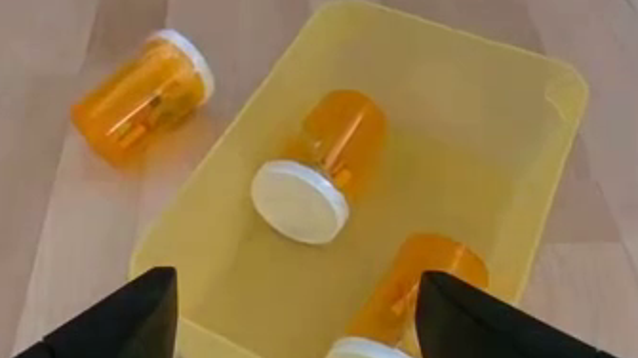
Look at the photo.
### The white cap at (299,200) width in cm? Return JSON.
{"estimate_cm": 4.5}

### I want to know how far the white cap at (299,200) is from the yellow bin at (480,101). Report lengths in cm. Return JSON.
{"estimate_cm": 10.7}

